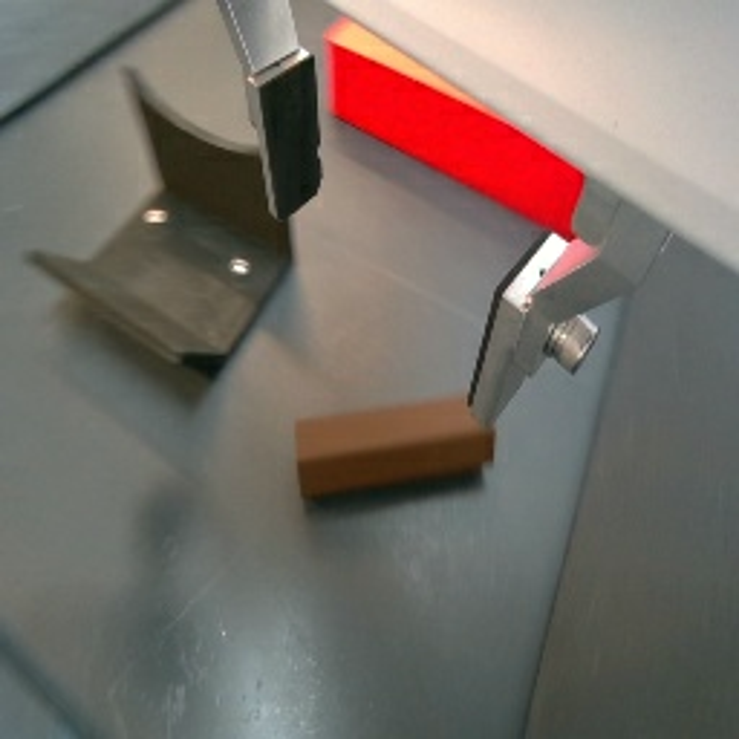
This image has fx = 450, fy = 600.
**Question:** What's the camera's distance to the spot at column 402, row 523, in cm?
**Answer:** It's roughly 23.2 centimetres from the lens.

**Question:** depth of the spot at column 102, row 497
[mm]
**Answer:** It's about 236 millimetres away.

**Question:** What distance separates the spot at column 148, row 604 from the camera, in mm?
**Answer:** 213 millimetres.

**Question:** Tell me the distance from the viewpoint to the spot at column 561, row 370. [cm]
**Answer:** About 27.7 centimetres from the camera.

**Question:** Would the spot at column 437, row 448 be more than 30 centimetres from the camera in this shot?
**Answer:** Nope.

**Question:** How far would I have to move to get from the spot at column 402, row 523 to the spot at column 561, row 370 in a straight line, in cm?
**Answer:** It's about 12.6 centimetres.

